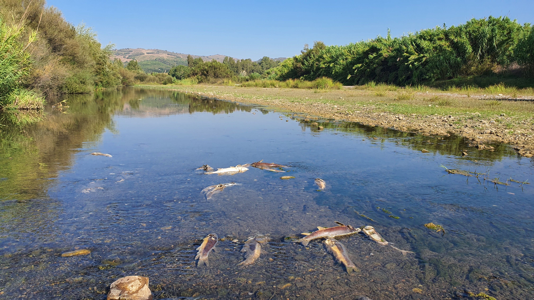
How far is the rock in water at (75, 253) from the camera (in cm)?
268.9
